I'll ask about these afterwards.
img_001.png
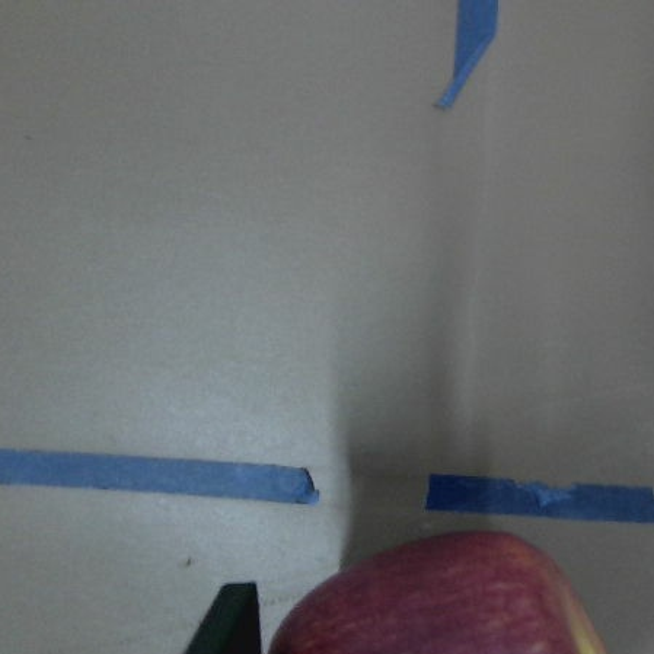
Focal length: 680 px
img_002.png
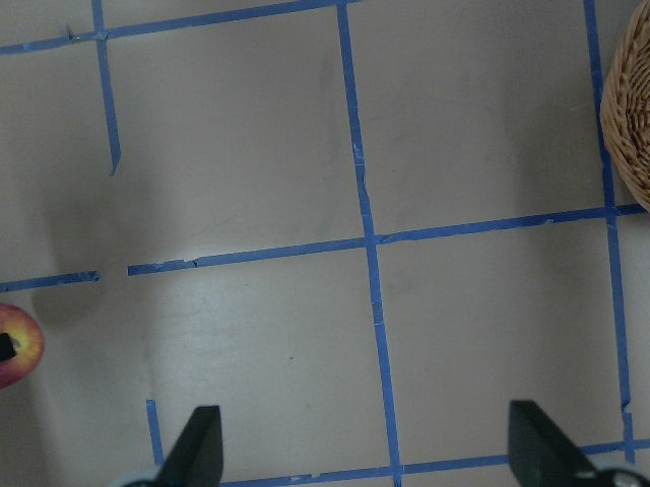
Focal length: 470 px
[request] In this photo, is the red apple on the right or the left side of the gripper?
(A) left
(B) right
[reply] A
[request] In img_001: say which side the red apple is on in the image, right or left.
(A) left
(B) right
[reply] B
